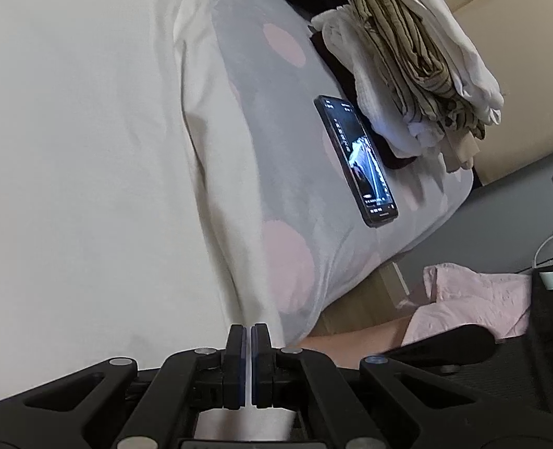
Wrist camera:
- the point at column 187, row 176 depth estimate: 24 cm
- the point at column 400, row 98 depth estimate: 45 cm
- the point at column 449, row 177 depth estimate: 72 cm
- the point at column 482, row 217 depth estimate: 108 cm
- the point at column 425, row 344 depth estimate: 24 cm
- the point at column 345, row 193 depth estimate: 40 cm
